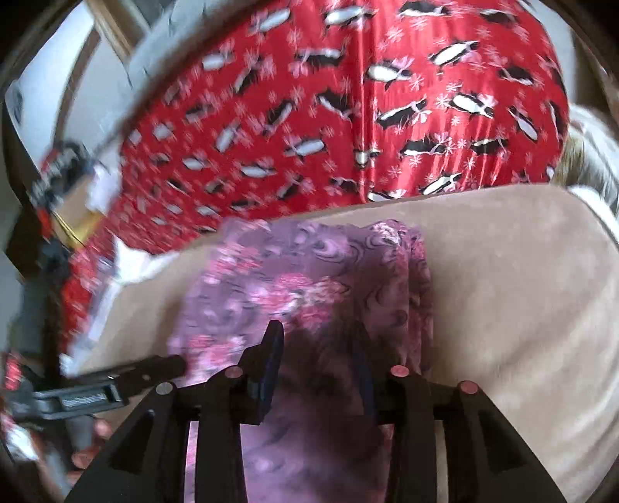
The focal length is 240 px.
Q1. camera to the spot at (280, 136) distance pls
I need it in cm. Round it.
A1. 26 cm

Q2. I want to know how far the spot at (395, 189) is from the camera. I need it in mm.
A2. 285 mm

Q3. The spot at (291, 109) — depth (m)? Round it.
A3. 0.23 m

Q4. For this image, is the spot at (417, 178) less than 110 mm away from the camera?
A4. No

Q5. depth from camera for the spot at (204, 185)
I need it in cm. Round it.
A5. 35 cm

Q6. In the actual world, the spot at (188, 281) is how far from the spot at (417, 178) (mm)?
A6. 333 mm

